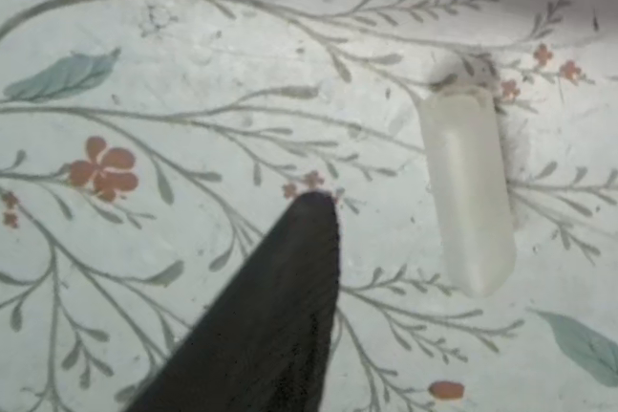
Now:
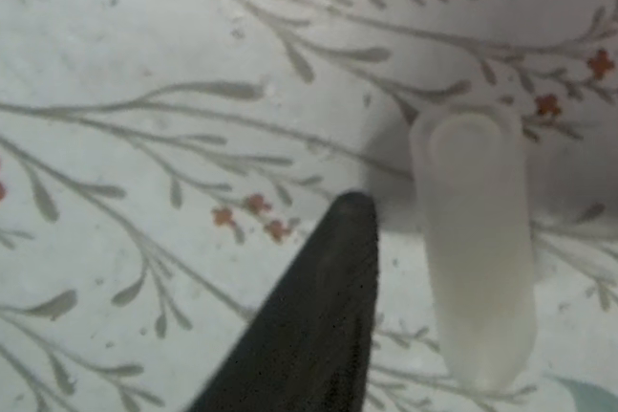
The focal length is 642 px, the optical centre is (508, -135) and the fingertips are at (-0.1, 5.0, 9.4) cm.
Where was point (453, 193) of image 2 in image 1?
[450, 159]
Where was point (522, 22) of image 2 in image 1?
[488, 29]
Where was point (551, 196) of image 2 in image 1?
[519, 157]
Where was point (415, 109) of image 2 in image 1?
[421, 97]
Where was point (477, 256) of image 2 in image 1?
[470, 209]
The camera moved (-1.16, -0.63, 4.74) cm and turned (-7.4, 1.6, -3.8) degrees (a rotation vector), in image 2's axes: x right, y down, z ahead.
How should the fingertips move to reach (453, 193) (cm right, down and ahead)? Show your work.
Match in image 1: (450, 159)
Lens distortion: small
With the camera's turn undone = (450, 159) rotated by (7.4, -1.6, 3.8) degrees = (419, 60)
Parallax in y = 60 - 193 = -133 px
Pixels from centre = 60 - (-135) = 195 px
Depth = (focal length · move down - pixels from centre · move ahead) / parallax = (642 · (-0.63) - 195 · 4.74) / (-133) = (-404.46 - 924.3) / (-133) = -1328.76 / (-133) = 10.0 cm
Right of the camera ≈ -0.9 cm
Down from the camera ≈ 4.8 cm
Offset = (right, down, depth) - fingertips = (-0.9, 4.8, 10.0) - (-0.1, 5.0, 9.4) = (-0.8, -0.2, 0.6) cm
Would the fingertips close on that exact spot? maybe
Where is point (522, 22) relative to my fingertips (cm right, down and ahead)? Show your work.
Match in image 1: (488, 29)
Lens distortion: small
With the camera's turn undone = (488, 29) rotated by (7.4, -1.6, 3.8) degrees = (463, -59)
Parallax in y = -59 - 22 = -81 px
Pixels from centre = -59 - (-135) = 76 px
Depth = (focal length · move down - pixels from centre · move ahead) / parallax = (642 · (-0.63) - 76 · 4.74) / (-81) = (-404.46 - 360.24) / (-81) = -764.7 / (-81) = 9.4 cm
Right of the camera = (x - centre x) · depth / focal length = (522 - 508) · 9.4 / 642 = 0.2 cm
Down from the camera = (y - centre y) · depth / focal length = (22 - (-135)) · 9.4 / 642 = 2.3 cm
Offset = (right, down, depth) - fingertips = (0.2, 2.3, 9.4) - (-0.1, 5.0, 9.4) = (0.3, -2.7, 0.0) cm
Would the fingertips close on that exact spot? no
